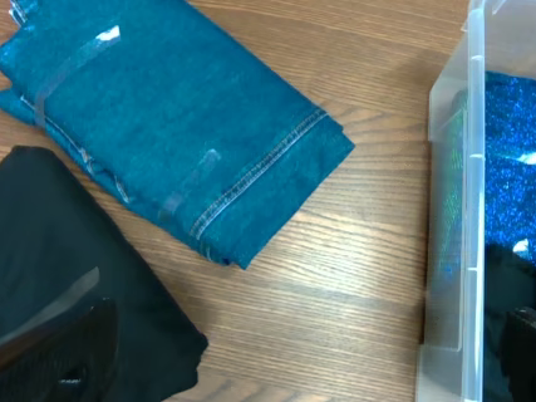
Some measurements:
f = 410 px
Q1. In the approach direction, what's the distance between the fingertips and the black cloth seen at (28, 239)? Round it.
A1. Roughly 20 cm

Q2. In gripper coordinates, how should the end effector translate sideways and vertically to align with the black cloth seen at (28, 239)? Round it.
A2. Left by 23 cm, down by 11 cm

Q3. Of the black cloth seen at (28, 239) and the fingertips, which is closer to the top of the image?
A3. The black cloth seen at (28, 239)

